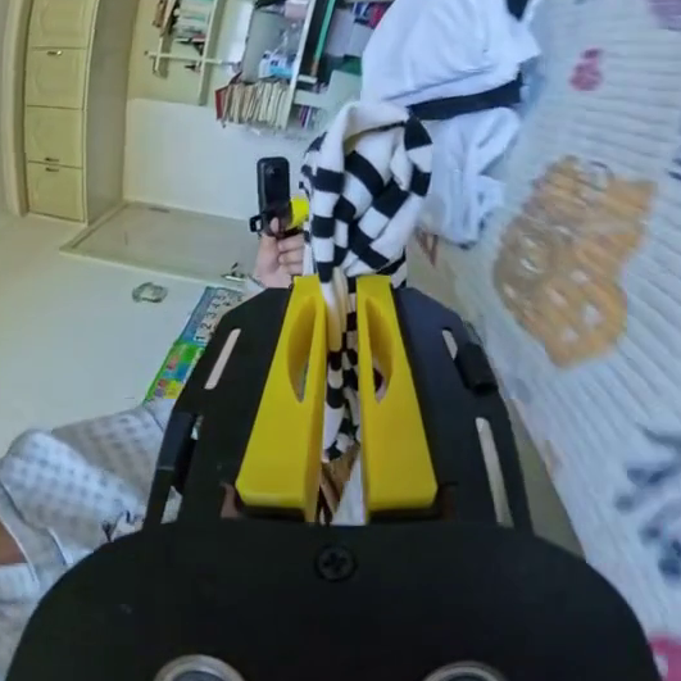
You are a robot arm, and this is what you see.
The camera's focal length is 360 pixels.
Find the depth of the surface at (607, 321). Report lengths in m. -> Roughly 0.207 m
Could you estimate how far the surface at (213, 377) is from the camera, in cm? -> Roughly 8.4 cm
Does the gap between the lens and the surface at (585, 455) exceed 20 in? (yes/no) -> No
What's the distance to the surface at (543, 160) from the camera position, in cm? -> Roughly 28.2 cm
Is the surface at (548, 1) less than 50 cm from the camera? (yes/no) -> Yes
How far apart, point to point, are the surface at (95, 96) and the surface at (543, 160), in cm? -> Roughly 251.6 cm
